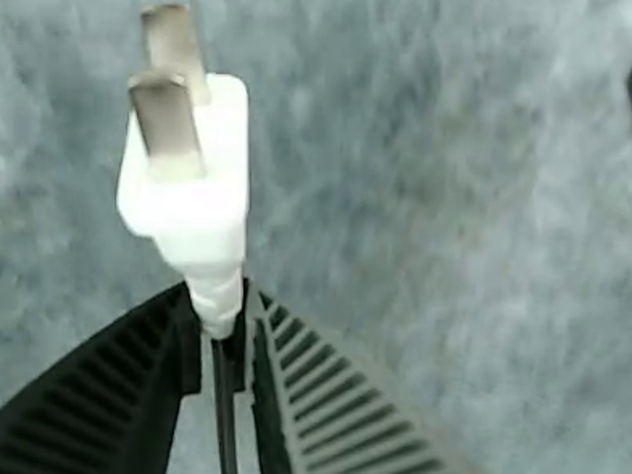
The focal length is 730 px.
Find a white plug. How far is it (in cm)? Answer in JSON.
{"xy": [182, 189], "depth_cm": 8.8}
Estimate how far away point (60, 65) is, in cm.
12.5
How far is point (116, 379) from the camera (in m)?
0.103
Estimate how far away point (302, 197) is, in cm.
14.1
